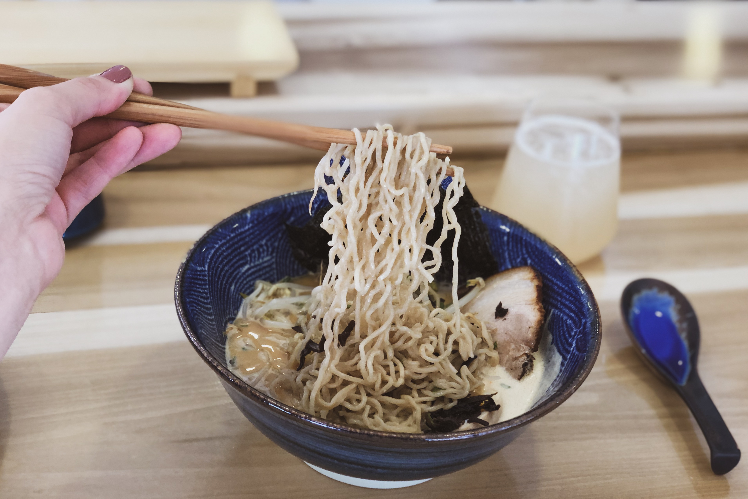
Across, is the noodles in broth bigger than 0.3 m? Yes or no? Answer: no
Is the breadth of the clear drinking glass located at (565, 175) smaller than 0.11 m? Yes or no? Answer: yes
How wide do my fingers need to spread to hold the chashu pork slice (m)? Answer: Around 0.06 m, I'd say.
